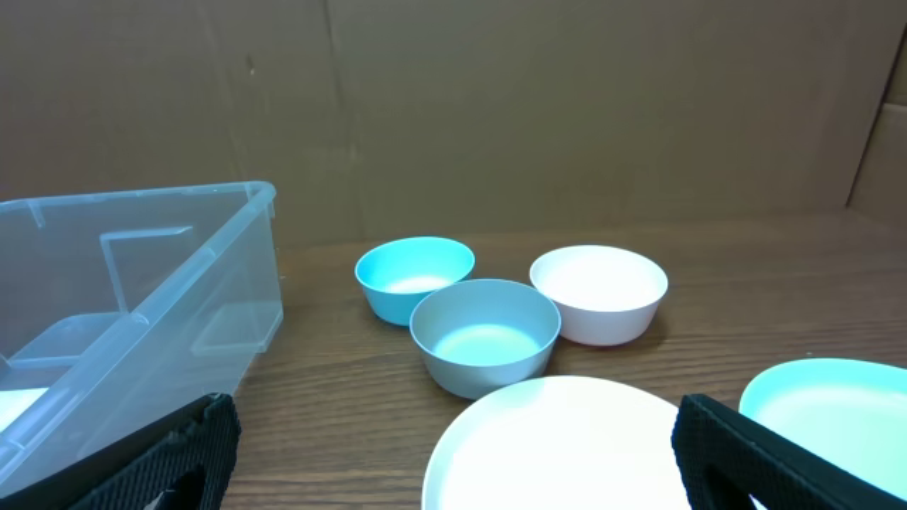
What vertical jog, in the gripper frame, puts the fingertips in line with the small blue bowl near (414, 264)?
down: 0.154 meters
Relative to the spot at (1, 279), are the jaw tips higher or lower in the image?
lower
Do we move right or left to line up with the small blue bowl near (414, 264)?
left
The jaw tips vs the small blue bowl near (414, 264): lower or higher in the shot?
lower
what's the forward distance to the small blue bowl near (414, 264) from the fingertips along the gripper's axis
0.392 meters
